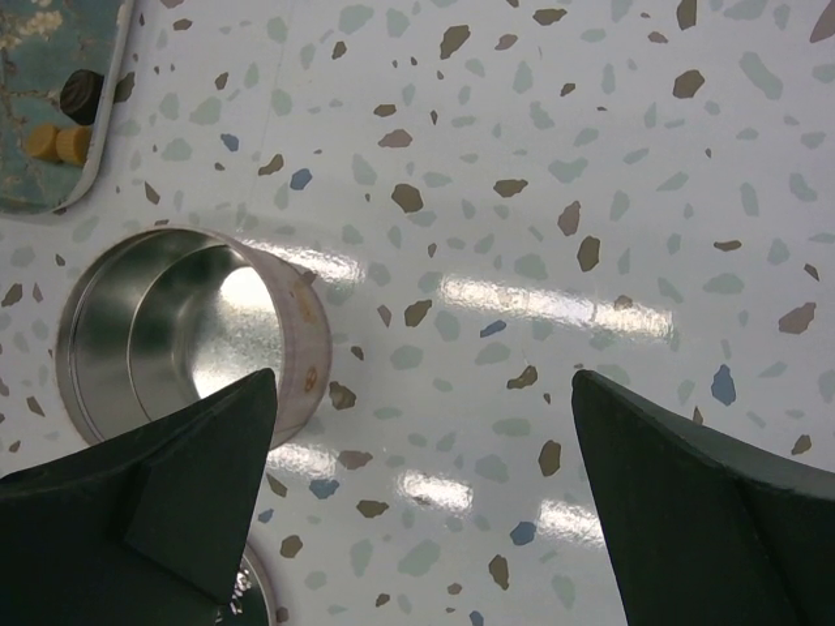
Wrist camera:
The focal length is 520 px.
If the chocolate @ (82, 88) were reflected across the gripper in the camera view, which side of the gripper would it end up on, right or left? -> Right
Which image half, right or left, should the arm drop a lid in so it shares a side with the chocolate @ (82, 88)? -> Left
